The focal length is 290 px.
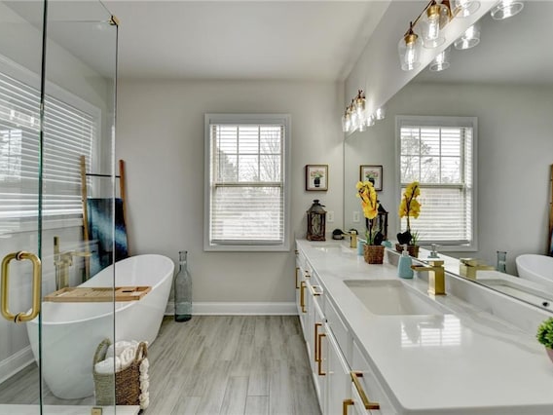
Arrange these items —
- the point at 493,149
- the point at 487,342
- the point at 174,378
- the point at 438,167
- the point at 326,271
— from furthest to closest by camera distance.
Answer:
1. the point at 174,378
2. the point at 326,271
3. the point at 438,167
4. the point at 493,149
5. the point at 487,342

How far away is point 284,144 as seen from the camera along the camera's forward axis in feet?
11.3

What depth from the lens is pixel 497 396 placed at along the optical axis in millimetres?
600

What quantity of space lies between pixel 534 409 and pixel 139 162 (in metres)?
3.76

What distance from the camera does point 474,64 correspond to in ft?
4.02

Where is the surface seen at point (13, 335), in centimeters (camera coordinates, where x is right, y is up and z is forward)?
(-133, -65, 155)

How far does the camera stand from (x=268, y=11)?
2.26m

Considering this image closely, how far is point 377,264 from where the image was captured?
6.56 ft

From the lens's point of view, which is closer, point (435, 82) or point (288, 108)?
point (435, 82)

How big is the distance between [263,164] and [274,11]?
61.7 inches

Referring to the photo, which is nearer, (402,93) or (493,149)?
(493,149)

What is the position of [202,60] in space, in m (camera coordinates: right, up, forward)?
(-0.75, 1.51, 3.06)

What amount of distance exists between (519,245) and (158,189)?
3.39 m

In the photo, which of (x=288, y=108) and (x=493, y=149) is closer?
(x=493, y=149)

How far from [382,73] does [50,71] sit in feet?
7.01

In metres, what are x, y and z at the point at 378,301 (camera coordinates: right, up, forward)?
(0.54, -0.50, 1.54)

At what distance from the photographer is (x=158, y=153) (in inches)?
139

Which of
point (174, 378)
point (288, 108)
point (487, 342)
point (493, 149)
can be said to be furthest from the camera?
point (288, 108)

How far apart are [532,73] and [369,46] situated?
1911 millimetres

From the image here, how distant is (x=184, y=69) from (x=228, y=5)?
1243mm

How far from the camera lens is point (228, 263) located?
3508 mm

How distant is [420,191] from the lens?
5.46ft

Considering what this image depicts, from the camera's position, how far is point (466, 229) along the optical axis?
134 cm
